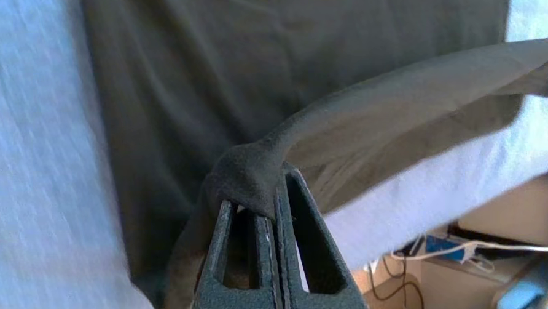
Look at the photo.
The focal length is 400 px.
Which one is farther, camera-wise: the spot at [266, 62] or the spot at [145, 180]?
spot at [266, 62]

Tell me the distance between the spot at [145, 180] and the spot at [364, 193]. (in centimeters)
21.1

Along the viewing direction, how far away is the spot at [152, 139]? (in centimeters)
20.6

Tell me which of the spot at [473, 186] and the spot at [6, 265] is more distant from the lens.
spot at [473, 186]

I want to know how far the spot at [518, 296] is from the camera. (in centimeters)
126.2

